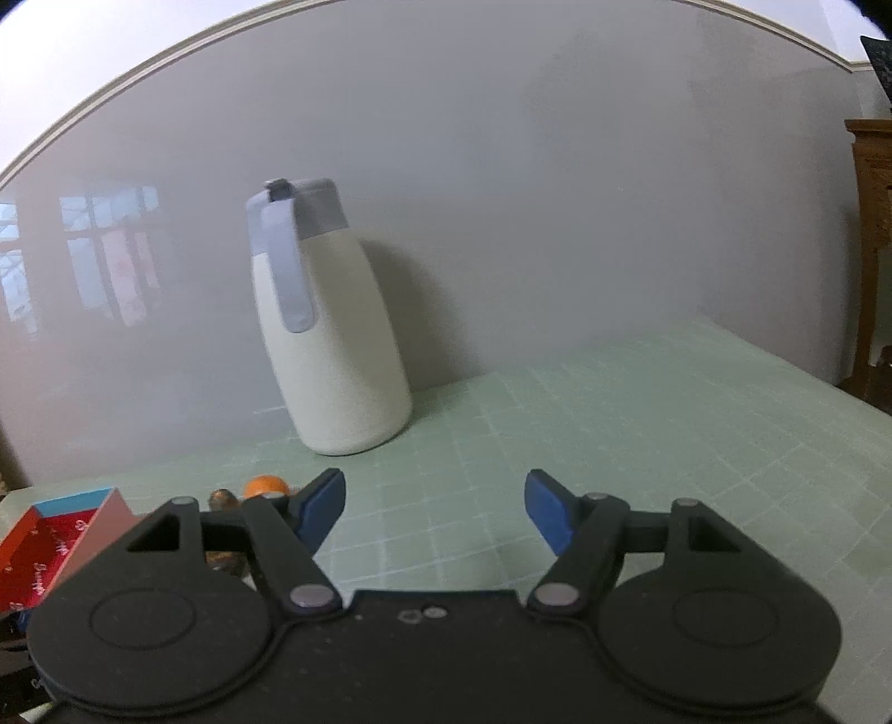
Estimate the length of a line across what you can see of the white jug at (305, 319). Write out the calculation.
True span ~ 12.2 cm
Endpoints: (262, 333), (381, 295)
Span in the image = sqrt((381 - 262)**2 + (333 - 295)**2) = 125 px
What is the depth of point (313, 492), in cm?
11.0
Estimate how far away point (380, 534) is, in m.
0.29
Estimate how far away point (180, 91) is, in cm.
36.6
